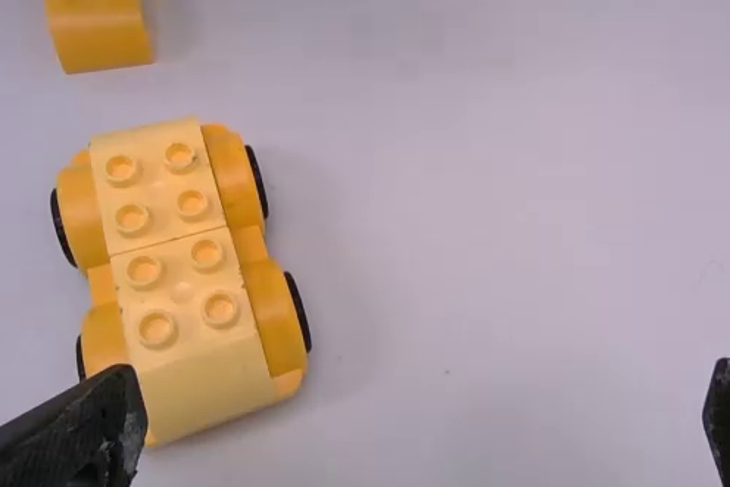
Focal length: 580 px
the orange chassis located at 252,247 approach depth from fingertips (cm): 8.1
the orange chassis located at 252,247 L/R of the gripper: left
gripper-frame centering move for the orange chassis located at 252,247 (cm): 5.4 to the left, then 2.3 down
